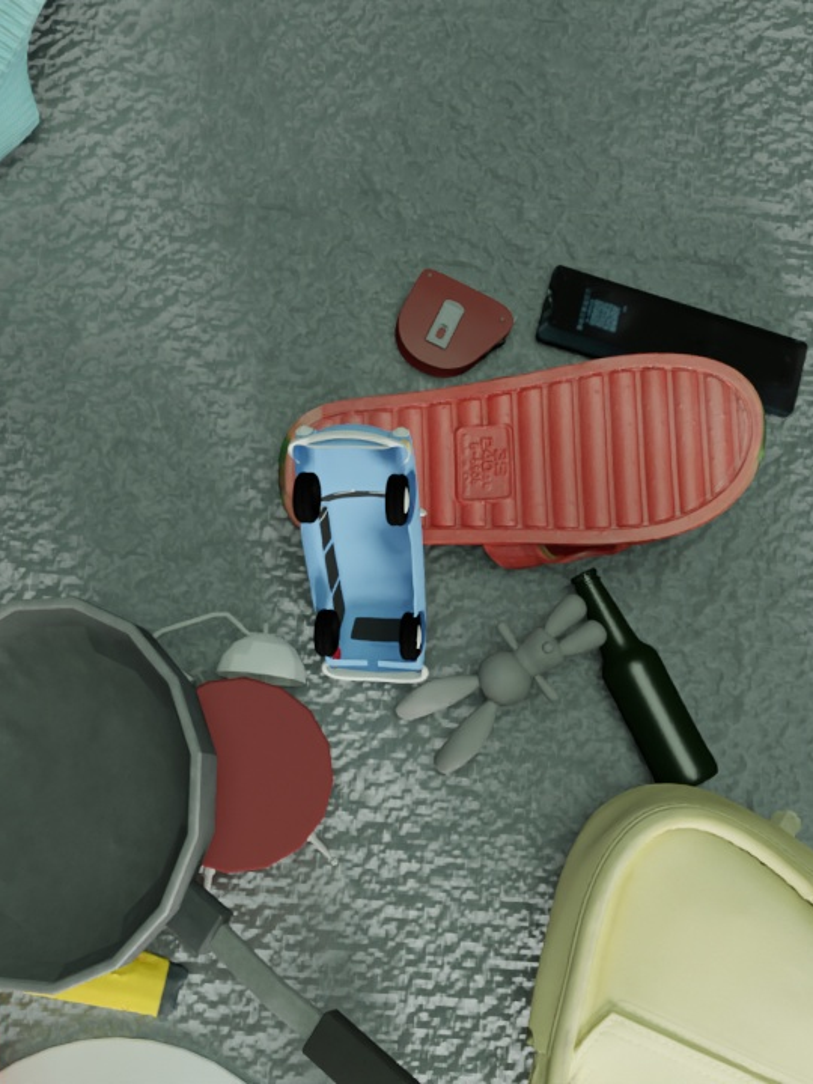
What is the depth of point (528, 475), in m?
0.693
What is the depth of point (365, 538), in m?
0.642
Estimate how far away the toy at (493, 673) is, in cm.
70.5
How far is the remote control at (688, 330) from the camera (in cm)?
76.4
